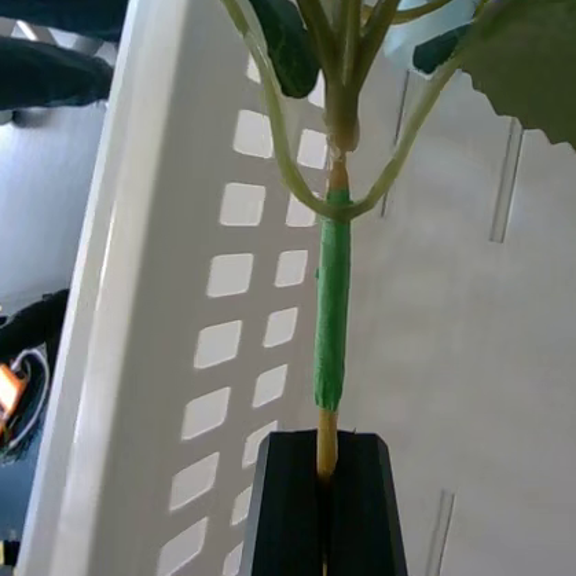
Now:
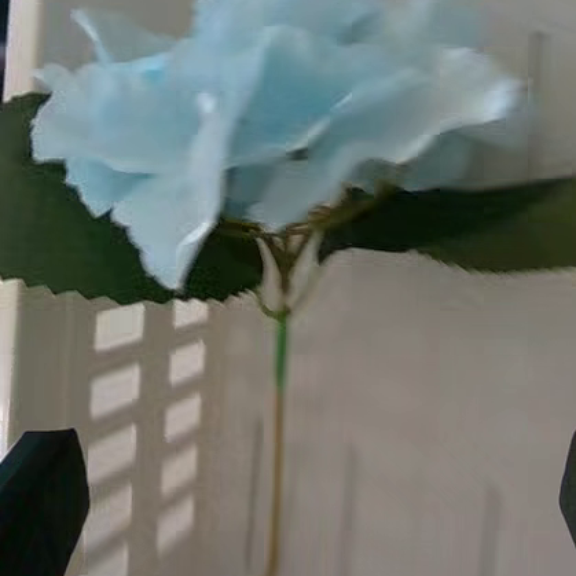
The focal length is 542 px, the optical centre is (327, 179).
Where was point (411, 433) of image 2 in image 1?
[518, 493]
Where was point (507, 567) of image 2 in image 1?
out of view
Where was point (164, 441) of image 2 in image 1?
[242, 472]
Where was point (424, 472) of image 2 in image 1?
[529, 538]
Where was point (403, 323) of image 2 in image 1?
[519, 371]
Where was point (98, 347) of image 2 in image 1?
[196, 366]
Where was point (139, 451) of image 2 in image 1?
[219, 482]
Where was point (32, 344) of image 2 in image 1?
[137, 359]
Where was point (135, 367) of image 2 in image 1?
[226, 390]
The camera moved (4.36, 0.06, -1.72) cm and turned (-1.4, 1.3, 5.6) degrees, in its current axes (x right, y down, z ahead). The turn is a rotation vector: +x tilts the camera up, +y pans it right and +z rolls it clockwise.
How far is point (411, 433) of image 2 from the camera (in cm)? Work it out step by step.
Same point in image 1: (518, 493)
Lens distortion: small
Corrected for the turn = (518, 493) rotated by (1.4, -1.3, -5.6) degrees = (530, 454)
Disparity in x = 530 - 411 = 119 px
Pixels from centre = 530 - 327 = 203 px
Depth = (focal length * move right - pixels from centre * move ahead) / disparity = (542 * 4.36 - 203 * (-1.72)) / 119 = (2363.12 - (-349.16)) / 119 = 2712.28 / 119 = 22.8 cm
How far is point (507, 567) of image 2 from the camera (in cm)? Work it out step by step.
Same point in image 1: out of view, so can't triangulate
Depth by eye ≈ 20.9 cm
